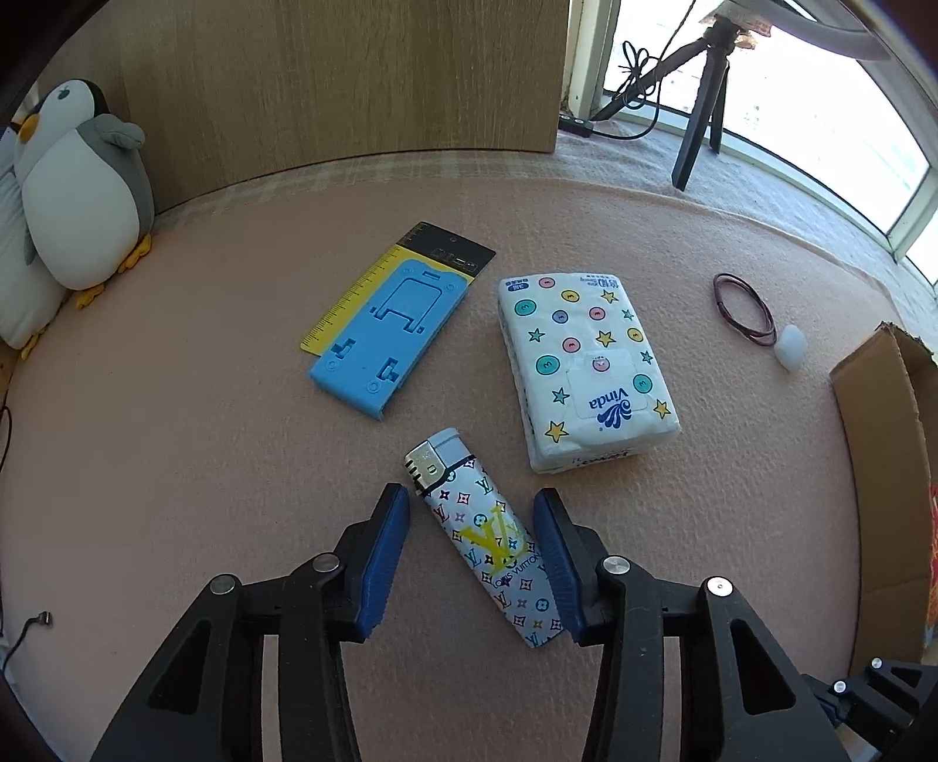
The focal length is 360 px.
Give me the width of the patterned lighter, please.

2.4 cm

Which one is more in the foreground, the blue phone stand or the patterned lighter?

the patterned lighter

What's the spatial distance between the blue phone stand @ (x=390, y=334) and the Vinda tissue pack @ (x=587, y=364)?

8.6 cm

